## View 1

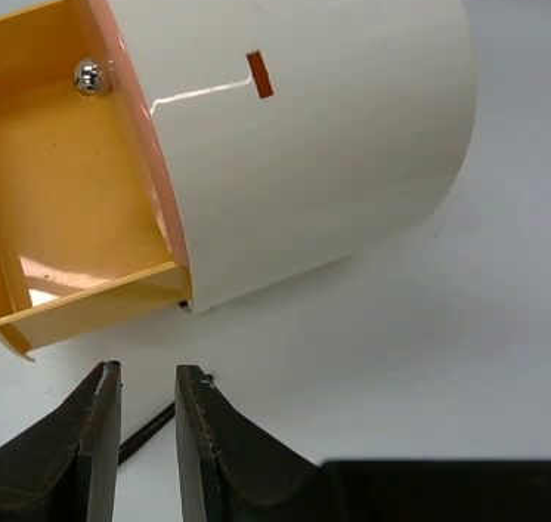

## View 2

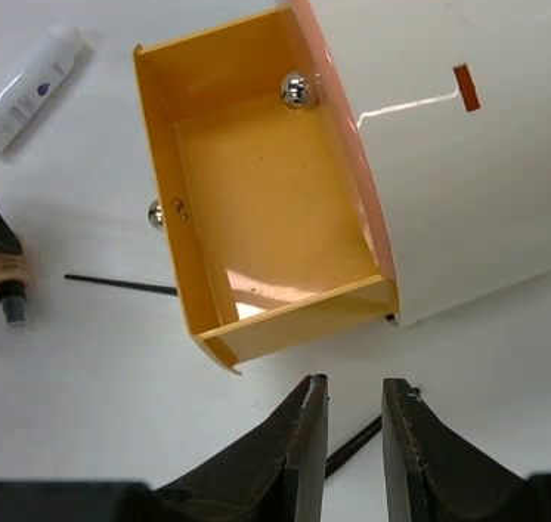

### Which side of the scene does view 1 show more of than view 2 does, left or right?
Right.

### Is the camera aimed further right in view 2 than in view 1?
No.

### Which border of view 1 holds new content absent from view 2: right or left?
Right.

